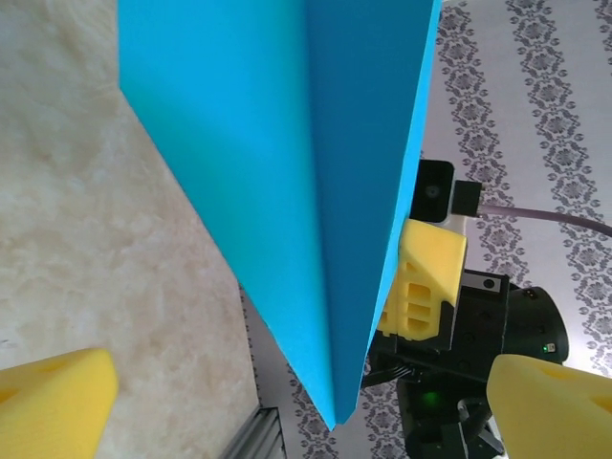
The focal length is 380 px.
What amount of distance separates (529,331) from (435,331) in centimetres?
11.3

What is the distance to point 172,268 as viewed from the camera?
0.473 m

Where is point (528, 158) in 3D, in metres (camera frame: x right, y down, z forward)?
(0.412, -0.134, 0.672)

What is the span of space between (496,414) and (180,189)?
0.499 m

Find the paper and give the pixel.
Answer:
[287, 172]

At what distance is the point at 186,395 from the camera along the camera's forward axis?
0.447 meters

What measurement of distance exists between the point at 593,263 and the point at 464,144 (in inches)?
11.86

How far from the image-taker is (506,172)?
26.72 inches

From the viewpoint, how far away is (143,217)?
17.03 inches

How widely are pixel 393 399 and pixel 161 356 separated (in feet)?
1.556

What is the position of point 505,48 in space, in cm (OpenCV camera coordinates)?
(38.0, -34.1, 68.8)

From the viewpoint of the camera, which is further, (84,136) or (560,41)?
(560,41)

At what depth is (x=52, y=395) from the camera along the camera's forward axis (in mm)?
71

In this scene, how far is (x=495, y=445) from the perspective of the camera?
0.960ft

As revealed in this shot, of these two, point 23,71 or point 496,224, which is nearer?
point 23,71

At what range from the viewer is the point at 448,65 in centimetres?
70.8

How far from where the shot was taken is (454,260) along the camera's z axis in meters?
0.156

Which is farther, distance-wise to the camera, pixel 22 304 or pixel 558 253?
pixel 558 253
